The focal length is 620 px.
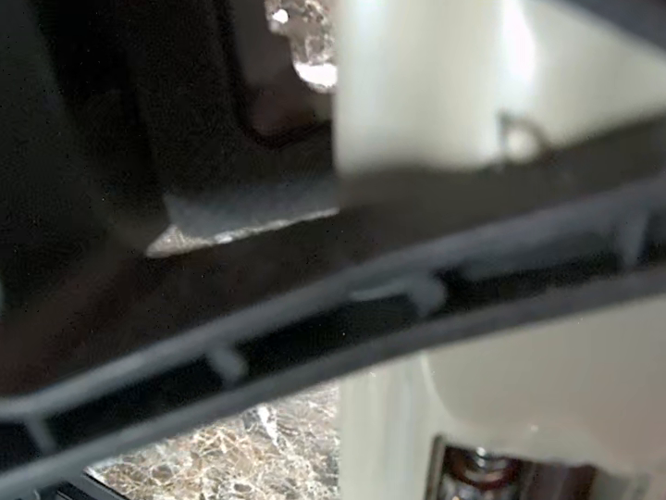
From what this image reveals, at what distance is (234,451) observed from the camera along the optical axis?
0.918 ft

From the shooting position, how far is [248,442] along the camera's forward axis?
10.83 inches

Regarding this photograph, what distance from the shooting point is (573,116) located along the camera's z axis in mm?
39

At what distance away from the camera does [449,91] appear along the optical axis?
43 millimetres

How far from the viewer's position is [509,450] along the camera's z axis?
6.1cm

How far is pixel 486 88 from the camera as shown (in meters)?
0.042

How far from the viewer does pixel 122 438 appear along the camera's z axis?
0.051 m

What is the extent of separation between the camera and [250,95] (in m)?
0.077
